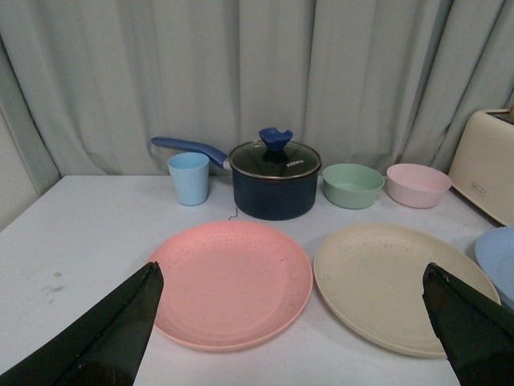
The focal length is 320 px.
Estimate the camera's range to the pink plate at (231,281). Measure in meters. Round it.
That's 0.44 m.
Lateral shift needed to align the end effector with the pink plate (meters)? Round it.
Around 0.04 m left.
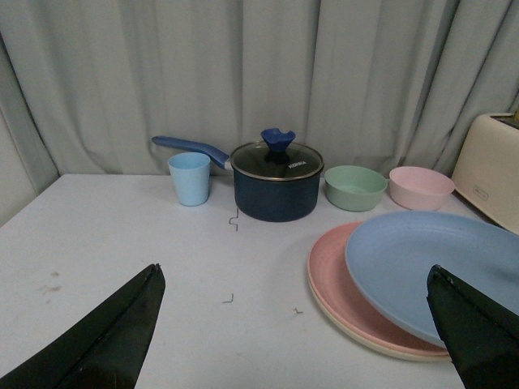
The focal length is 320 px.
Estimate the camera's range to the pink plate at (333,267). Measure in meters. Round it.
That's 0.45 m.
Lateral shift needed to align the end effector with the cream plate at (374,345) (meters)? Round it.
Around 0.11 m right.
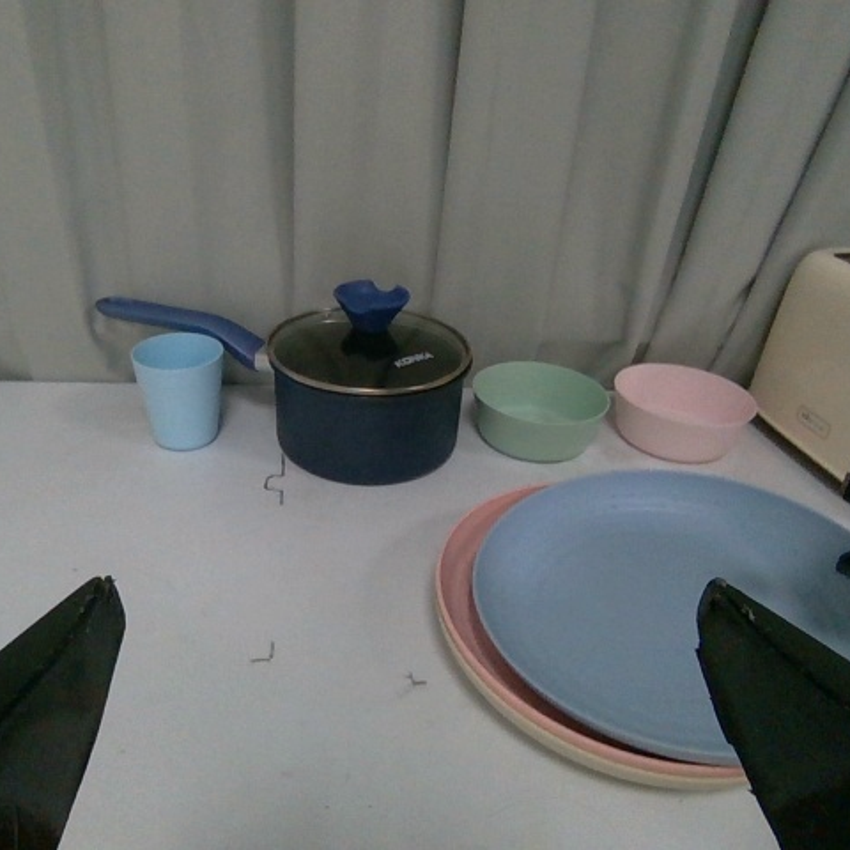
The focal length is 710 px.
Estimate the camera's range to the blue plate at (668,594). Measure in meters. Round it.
That's 0.45 m.
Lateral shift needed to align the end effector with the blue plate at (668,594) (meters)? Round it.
Around 0.21 m right.
